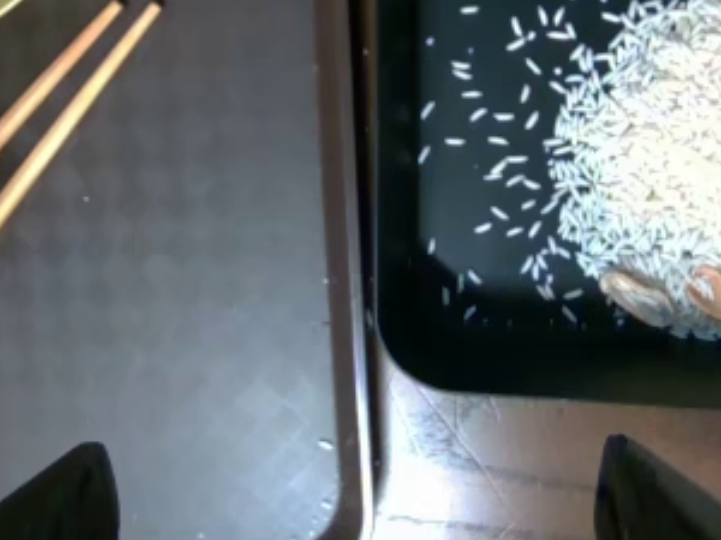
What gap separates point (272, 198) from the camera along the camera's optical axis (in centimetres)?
28.2

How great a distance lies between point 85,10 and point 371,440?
0.19m

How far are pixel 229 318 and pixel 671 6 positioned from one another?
18.8cm

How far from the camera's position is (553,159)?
0.865ft

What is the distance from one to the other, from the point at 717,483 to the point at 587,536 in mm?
51

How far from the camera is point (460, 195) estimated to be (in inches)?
10.72

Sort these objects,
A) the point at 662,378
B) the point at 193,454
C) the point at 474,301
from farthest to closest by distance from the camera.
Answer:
the point at 193,454 > the point at 474,301 > the point at 662,378

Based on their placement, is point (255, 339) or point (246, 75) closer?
point (246, 75)

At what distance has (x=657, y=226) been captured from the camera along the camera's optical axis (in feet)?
0.86

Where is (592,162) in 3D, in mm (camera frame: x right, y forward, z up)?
(78, 261, 36)

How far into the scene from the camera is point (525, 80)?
259mm

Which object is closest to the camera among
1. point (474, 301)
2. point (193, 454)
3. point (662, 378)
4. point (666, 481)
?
point (666, 481)

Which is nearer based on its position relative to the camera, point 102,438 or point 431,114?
point 431,114

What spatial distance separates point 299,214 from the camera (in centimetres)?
28.2

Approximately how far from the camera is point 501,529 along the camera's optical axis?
11.99 inches

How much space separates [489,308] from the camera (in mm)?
281

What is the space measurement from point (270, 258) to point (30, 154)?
0.332ft

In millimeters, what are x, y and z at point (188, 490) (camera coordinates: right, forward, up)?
(-69, 318, -89)

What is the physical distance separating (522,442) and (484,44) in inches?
5.71

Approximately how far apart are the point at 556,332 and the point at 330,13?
136mm

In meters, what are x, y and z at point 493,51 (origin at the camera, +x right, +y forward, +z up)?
(0.045, 0.258, 0.073)

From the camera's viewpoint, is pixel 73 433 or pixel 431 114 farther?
pixel 73 433

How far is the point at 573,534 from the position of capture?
0.30 meters
